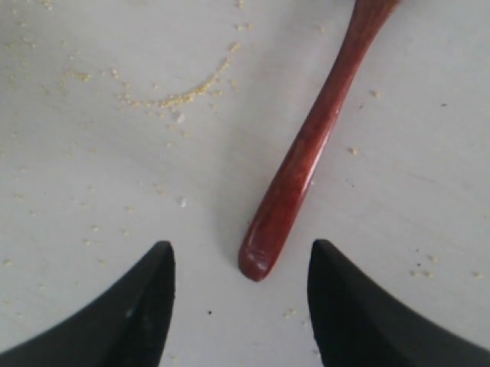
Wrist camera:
1. How far in the gripper's pointing direction does the dark reddish-brown wooden spoon seen at <262, 245> lie beyond the fingertips in inches? A rough figure will do.
1 inch
2. aim check on the dark reddish-brown wooden spoon seen at <262, 245>, tolerance 1 inch
Write 1 for yes and 0 for no.
1
